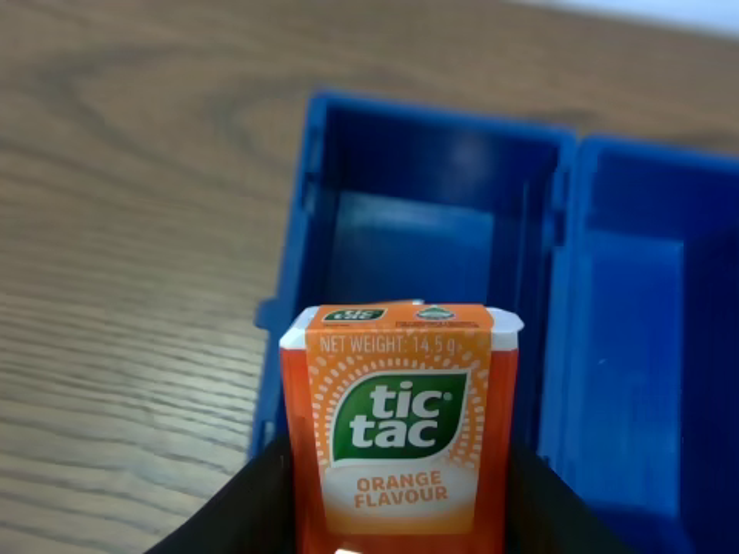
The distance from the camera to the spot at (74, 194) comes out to 253 millimetres.
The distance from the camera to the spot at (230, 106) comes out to 265 millimetres.
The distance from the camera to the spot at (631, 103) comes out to 273 millimetres.
